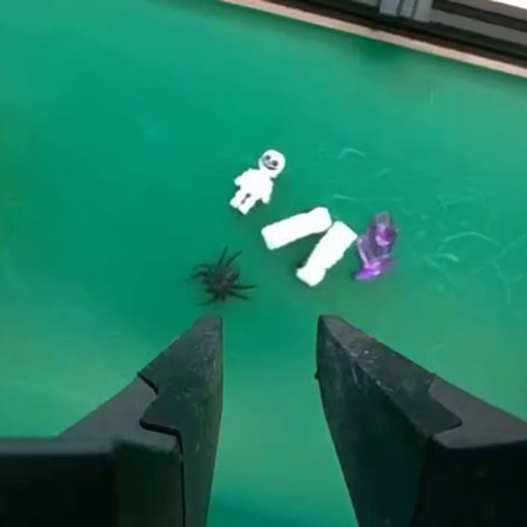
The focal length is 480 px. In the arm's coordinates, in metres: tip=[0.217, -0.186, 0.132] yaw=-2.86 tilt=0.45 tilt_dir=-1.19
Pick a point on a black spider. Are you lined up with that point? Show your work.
Black spider: pixel (223, 275)
Where the gripper would land: (271, 320)
Gap right in the image ≈ -0.024 m
Gap up in the image ≈ 0.022 m
Image right, in the arm's axes = (cos(yaw), sin(yaw)) = (cos(-2.86), sin(-2.86)) = (-0.961, -0.278)
Image up, in the arm's axes = (-sin(yaw), cos(yaw)) = (0.278, -0.961)
Move = gap right · image right + gap up · image up = -0.024 · (-0.961, -0.278) + 0.022 · (0.278, -0.961) = (0.029, -0.014) m
Target = tip + move = (0.217, -0.186) + (0.029, -0.014) = (0.246, -0.200) m
Length of the move = √(0.029² + (-0.014)²) = 0.032 m
Lined up (within 0.02 m)? 0.032 ≥ 0.02, so no
